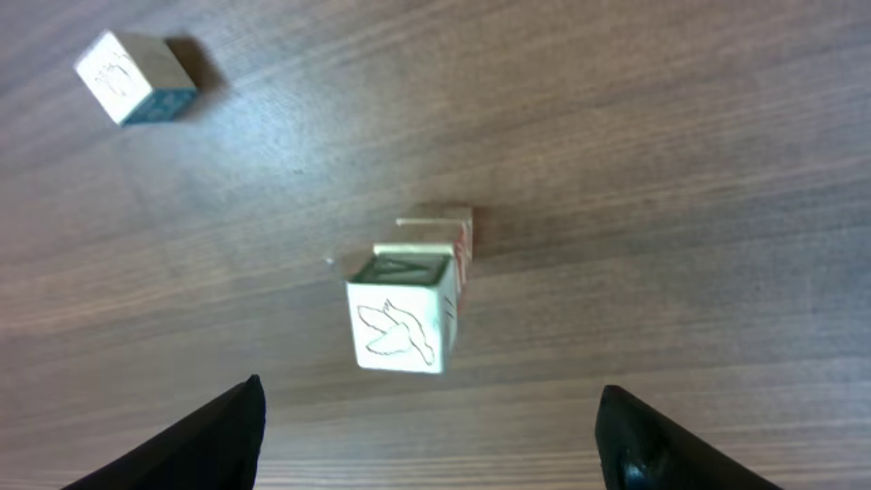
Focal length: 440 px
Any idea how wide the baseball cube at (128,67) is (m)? 0.041 m.
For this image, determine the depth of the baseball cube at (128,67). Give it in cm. 19.8 cm.
